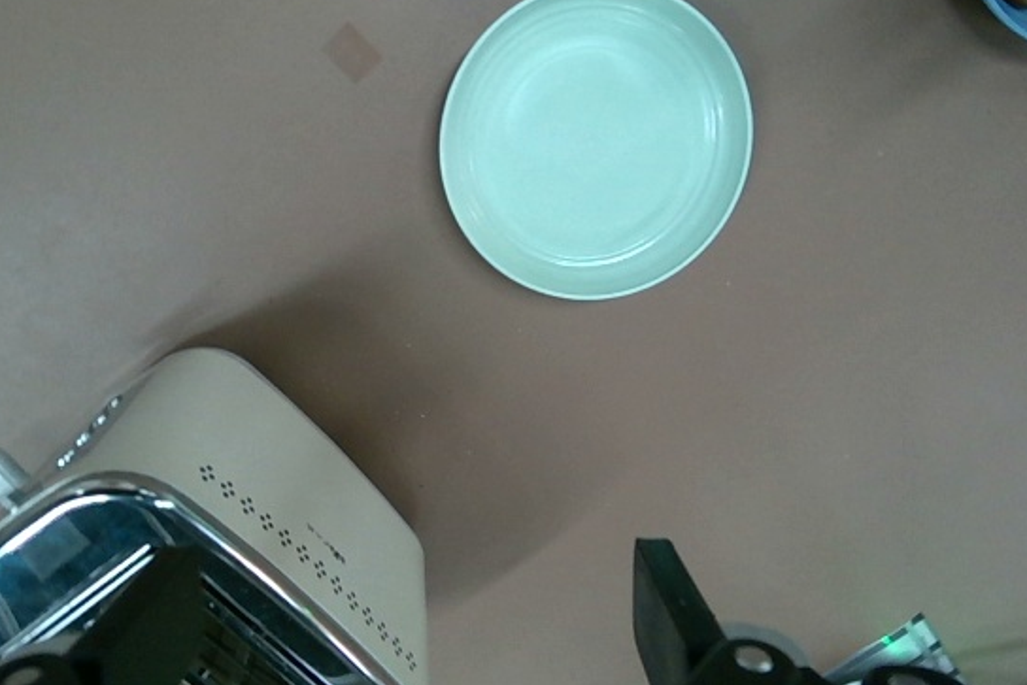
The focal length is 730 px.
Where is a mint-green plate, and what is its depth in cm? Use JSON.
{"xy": [599, 114], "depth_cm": 47.1}
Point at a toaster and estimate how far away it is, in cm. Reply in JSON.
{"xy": [201, 461], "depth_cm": 36.4}
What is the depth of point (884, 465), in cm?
57.7
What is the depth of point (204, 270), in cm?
48.0
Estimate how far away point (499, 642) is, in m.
0.59
